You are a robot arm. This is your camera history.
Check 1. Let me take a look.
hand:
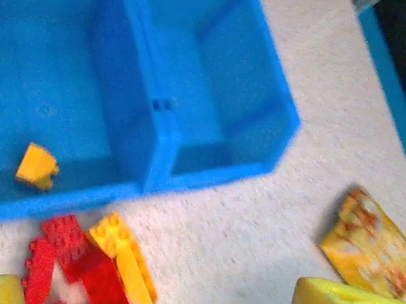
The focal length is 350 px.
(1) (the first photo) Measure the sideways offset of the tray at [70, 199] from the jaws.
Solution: left: 7.4 centimetres
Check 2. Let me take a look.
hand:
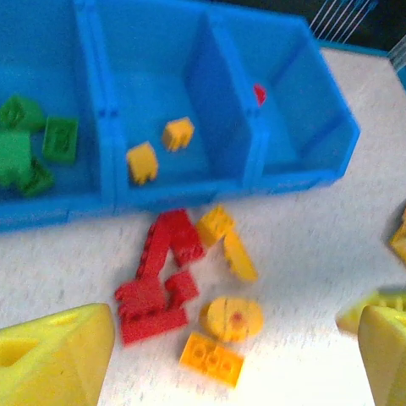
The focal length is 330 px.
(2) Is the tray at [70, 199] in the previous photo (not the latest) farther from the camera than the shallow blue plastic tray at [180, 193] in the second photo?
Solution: no
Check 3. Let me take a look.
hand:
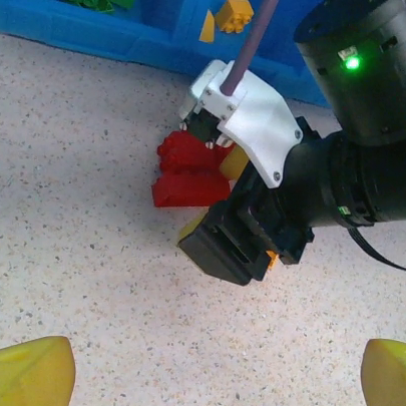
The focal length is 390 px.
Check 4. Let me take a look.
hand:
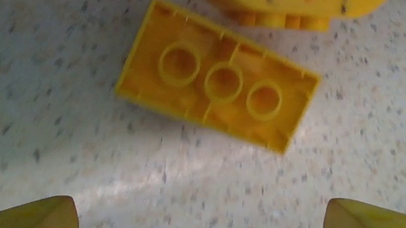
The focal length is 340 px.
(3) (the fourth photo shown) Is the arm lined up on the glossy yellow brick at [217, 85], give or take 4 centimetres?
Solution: yes
